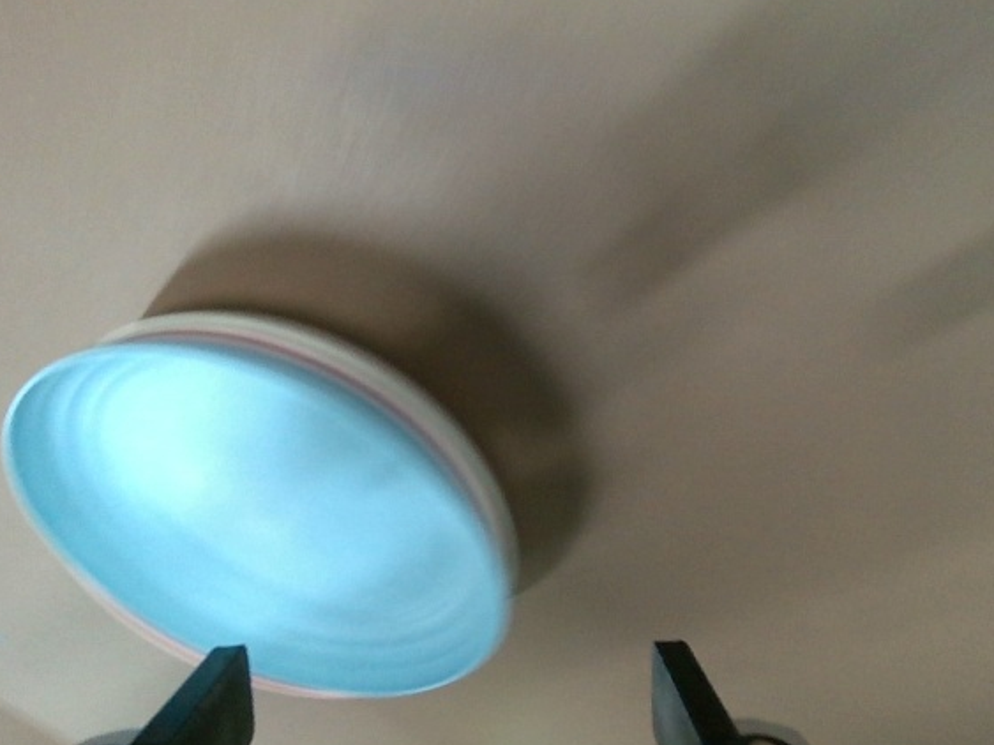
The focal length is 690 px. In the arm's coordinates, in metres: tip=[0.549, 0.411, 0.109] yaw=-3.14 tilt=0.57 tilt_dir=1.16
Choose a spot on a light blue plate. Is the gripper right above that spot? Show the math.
Light blue plate: pixel (239, 496)
Spot straight below the gripper: (541, 396)
Offset right in the image ~ -0.122 m
Offset up in the image ~ -0.055 m
Image right, in the arm's axes = (cos(yaw), sin(yaw)) = (cos(-3.14), sin(-3.14)) = (-1.000, -0.002)
Image up, in the arm's axes = (-sin(yaw), cos(yaw)) = (0.002, -1.000)
Move = offset right * image right + offset up * image up = -0.122 * (-1.000, -0.002) + (-0.055) * (0.002, -1.000) = (0.122, 0.055) m
New position = tip + move = (0.549, 0.411) + (0.122, 0.055) = (0.671, 0.466) m
Length of the move = sqrt(0.122**2 + 0.055**2) = 0.134 m
Lined up (within 0.02 m)? 0.134 >= 0.02, so no
